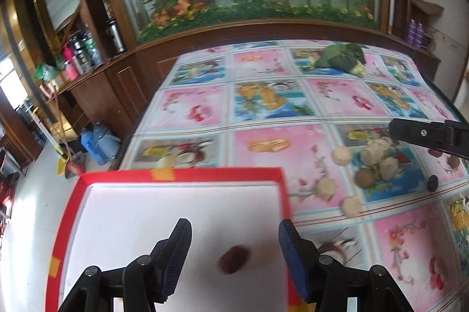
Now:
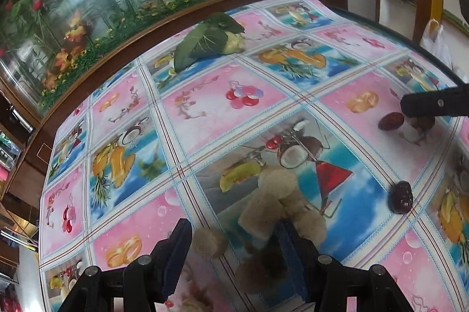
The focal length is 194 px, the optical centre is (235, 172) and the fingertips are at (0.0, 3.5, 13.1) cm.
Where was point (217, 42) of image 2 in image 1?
[349, 63]
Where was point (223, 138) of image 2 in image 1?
[352, 116]
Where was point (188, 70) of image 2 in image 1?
[323, 70]
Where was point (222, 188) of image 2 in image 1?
[350, 137]
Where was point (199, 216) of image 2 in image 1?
[337, 144]
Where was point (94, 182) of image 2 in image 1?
[241, 99]
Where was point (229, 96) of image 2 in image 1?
[354, 98]
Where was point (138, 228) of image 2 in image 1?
[288, 135]
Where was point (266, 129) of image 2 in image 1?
[375, 123]
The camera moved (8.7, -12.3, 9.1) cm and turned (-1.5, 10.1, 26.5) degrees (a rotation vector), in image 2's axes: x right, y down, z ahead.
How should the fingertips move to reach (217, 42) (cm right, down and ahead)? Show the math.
Same point in image 1: (349, 63)
Lens distortion: too large to triangulate
Depth by eye ≈ 24.7 cm
Right of the camera ≈ -2.7 cm
Down from the camera ≈ -20.0 cm
Offset = (right, down, depth) - fingertips = (-2.7, -20.0, 24.7) - (0.0, 3.5, 13.1) = (-2.7, -23.5, 11.6) cm
Is that point where the fingertips would close? no
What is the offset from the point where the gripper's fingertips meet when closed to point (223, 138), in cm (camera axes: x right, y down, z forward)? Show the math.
Same point in image 1: (352, 116)
Lens distortion: too large to triangulate
Depth by eye ≈ 18.1 cm
Right of the camera = (x - centre x) * depth / focal length = (223 - 235) * 18.1 / 194 = -1.1 cm
Down from the camera = (y - centre y) * depth / focal length = (138 - 172) * 18.1 / 194 = -3.2 cm
Offset = (right, down, depth) - fingertips = (-1.1, -3.2, 18.1) - (0.0, 3.5, 13.1) = (-1.1, -6.7, 5.0) cm
Is that point where the fingertips would close? no
